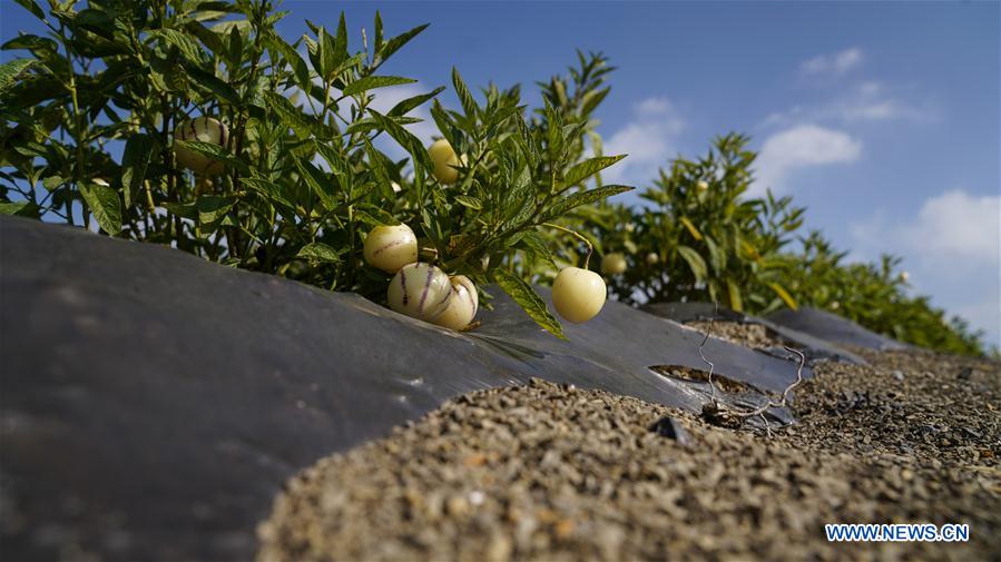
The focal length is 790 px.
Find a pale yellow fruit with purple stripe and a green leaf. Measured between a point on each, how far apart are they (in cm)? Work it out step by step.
Pale yellow fruit with purple stripe: at (420, 292), depth ≈ 93.7 cm
Green leaf: at (584, 199), depth ≈ 88.0 cm
Offset across the image ≈ 21.3 cm
Depth offset = 93.7 - 88.0 = 5.7 cm
Total distance = √(offset across the image² + depth offset²) = √(21.3² + 5.7²) = 22.0 cm
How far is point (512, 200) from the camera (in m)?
0.914
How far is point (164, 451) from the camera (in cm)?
54.6
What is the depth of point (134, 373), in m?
0.579
